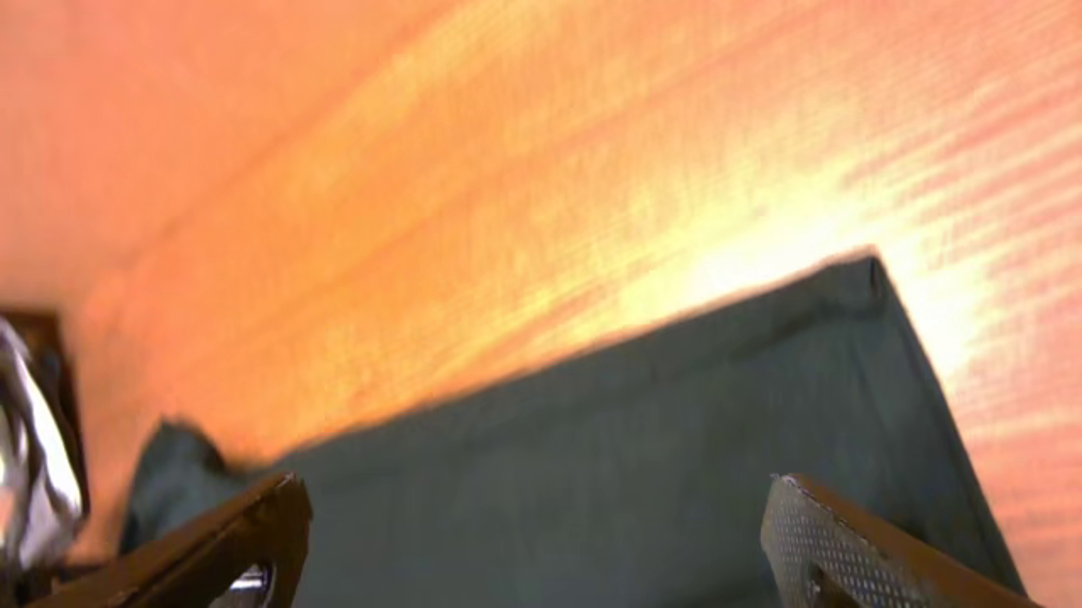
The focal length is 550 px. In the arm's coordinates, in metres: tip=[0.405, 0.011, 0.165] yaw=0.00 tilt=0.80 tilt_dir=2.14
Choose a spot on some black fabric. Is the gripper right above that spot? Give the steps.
Black fabric: pixel (562, 492)
Going straight down, the gripper lands at: (727, 457)
Gap right in the image ≈ -0.083 m
Gap up in the image ≈ -0.020 m
Image right, in the arm's axes = (cos(yaw), sin(yaw)) = (cos(0.00), sin(0.00)) = (1.000, 0.000)
Image up, in the arm's axes = (-sin(yaw), cos(yaw)) = (0.000, 1.000)
Move = gap right · image right + gap up · image up = -0.083 · (1.000, 0.000) + (-0.020) · (0.000, 1.000) = (-0.083, -0.020) m
Goal = tip + move = (0.405, 0.011) + (-0.083, -0.020) = (0.322, -0.009) m
Length of the move = √((-0.083)² + (-0.020)²) = 0.085 m
Lined up (within 0.02 m)? 0.085 ≥ 0.02, so no
